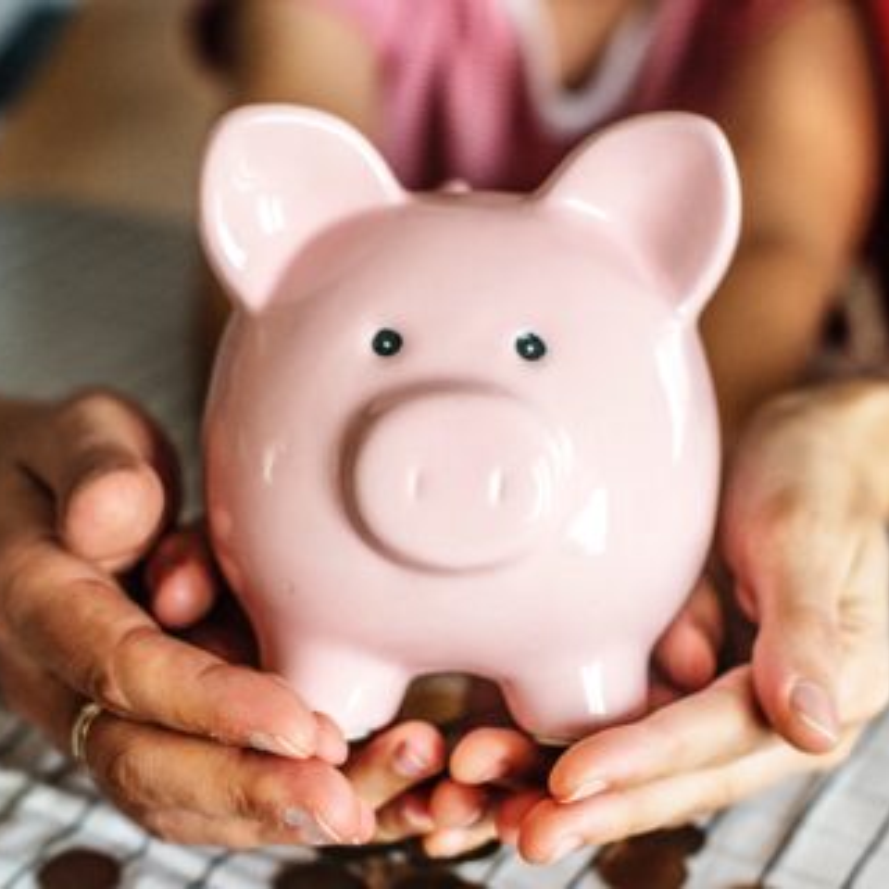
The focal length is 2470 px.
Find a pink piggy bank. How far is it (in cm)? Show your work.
Position in the image: (462, 412)
Edges: (457, 190), (518, 723)
Size in the image = sqrt((518 - 457)^2 + (723 - 190)^2) = 536 px
True size ≈ 11.5 cm
Depth = focal length * true size / size in the image = 2470 * 11.5 / 536 = 53.0 cm
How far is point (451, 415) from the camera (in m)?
0.508
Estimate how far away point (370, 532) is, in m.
0.518
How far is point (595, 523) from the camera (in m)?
0.523
